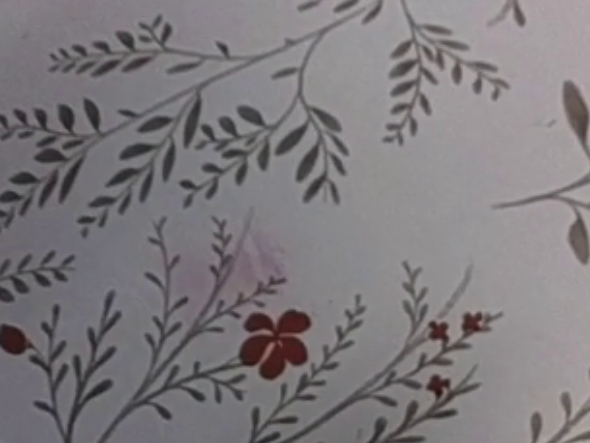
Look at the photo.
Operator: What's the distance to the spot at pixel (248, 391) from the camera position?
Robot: 0.126 meters or so.
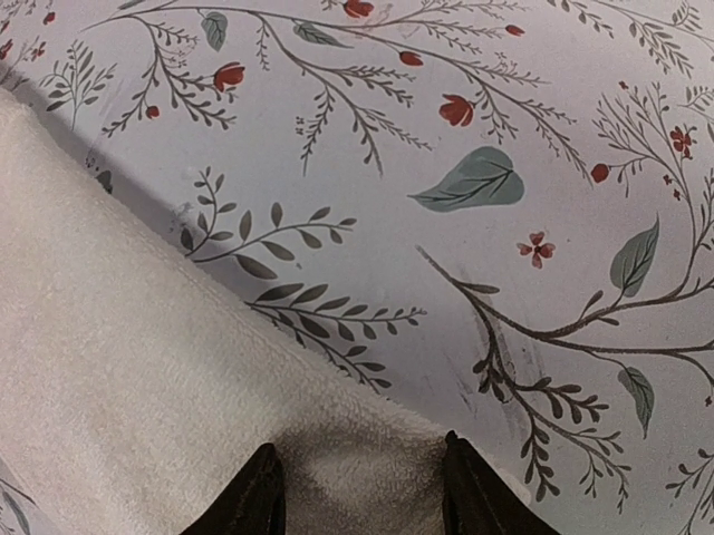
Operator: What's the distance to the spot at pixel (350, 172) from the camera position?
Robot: 0.108 meters or so.
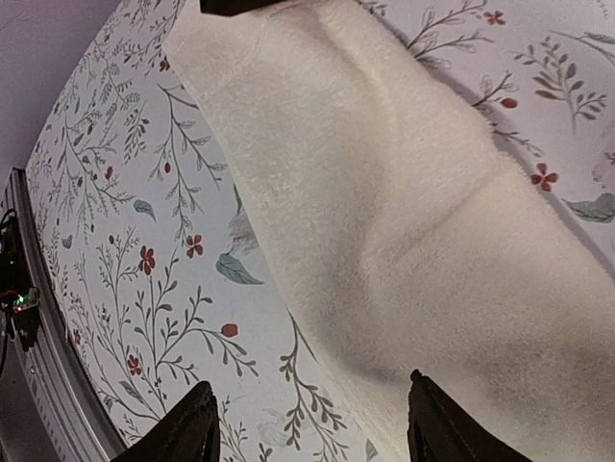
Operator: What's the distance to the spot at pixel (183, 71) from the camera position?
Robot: 0.216 meters or so.
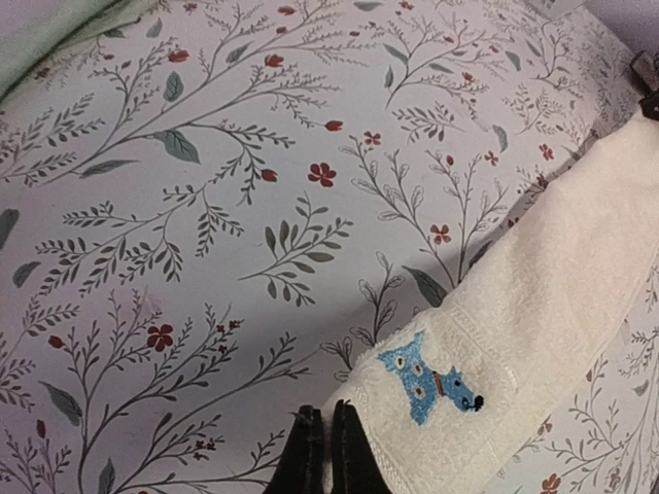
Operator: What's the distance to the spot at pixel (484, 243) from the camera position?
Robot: 0.207 meters or so.
